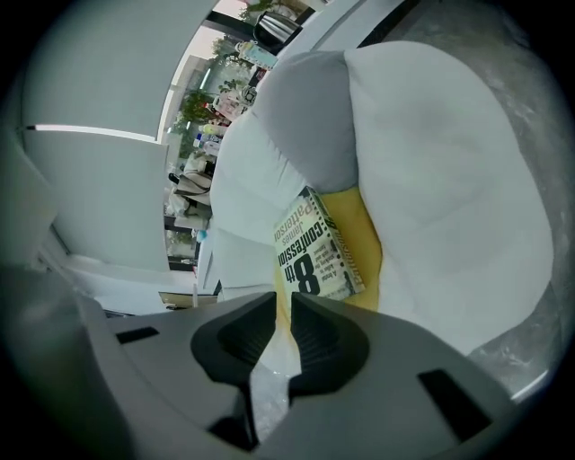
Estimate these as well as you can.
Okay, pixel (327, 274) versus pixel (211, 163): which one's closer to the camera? pixel (327, 274)
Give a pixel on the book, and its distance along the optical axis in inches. (314, 247), 10 inches
